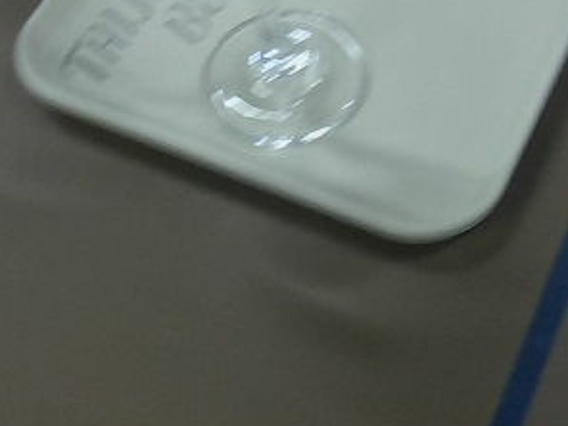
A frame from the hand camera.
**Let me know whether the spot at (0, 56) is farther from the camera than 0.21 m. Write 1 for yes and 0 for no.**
1

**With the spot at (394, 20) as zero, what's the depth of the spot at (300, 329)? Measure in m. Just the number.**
-0.059

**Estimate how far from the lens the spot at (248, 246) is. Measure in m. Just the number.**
0.349

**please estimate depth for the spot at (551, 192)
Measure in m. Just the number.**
0.340

